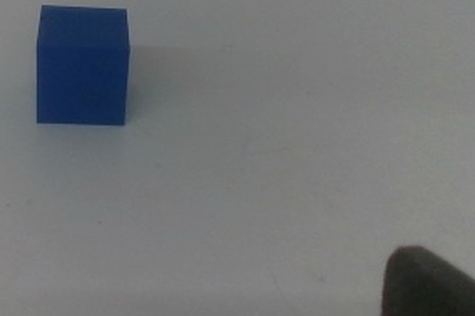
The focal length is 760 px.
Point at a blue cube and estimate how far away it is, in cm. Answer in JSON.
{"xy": [82, 64], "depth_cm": 41.4}
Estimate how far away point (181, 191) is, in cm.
39.1
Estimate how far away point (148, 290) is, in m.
0.331
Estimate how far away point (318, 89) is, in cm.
49.1
